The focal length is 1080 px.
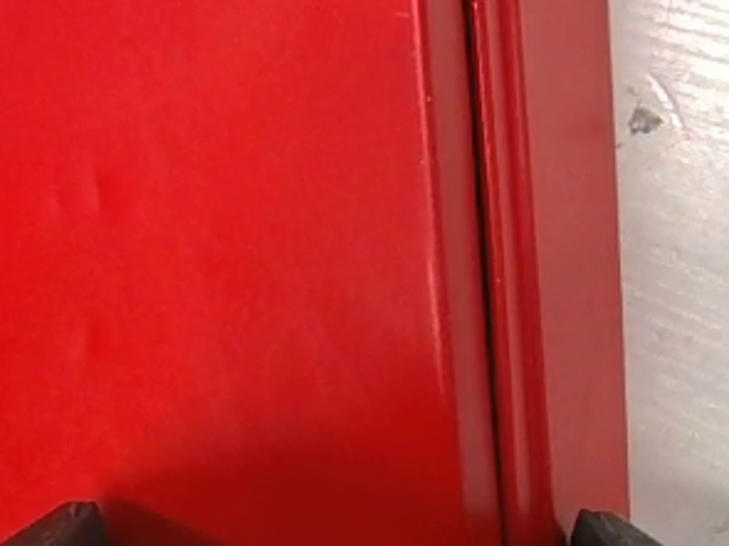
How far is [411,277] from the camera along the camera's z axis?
0.126 m

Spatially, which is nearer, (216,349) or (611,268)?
(216,349)

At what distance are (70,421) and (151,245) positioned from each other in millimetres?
29

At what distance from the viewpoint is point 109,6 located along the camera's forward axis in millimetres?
140

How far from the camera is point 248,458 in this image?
0.447 ft

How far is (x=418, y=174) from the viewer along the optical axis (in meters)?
0.125

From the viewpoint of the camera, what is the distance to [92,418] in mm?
147

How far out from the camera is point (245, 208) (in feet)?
0.440

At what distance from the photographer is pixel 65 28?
0.471 ft

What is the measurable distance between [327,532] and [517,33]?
6.5 cm

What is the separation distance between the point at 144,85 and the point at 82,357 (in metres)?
0.037

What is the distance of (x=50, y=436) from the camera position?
150mm

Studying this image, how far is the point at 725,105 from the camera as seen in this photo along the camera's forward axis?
0.179 m

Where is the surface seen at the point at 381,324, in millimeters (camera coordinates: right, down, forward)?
(2, 6, 128)

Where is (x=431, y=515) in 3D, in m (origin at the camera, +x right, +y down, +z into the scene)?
(0.008, 0.029, 0.127)

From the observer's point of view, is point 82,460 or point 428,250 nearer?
point 428,250

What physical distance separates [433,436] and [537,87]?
0.045 m

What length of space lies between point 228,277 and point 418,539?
4.0 cm

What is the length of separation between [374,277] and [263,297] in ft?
0.050

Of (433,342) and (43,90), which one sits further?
(43,90)

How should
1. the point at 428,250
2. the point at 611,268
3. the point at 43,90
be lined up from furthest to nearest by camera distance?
the point at 611,268, the point at 43,90, the point at 428,250

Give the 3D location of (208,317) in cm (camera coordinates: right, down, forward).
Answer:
(-2.0, 0.6, 13.7)

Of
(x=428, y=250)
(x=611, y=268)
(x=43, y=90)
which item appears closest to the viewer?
(x=428, y=250)
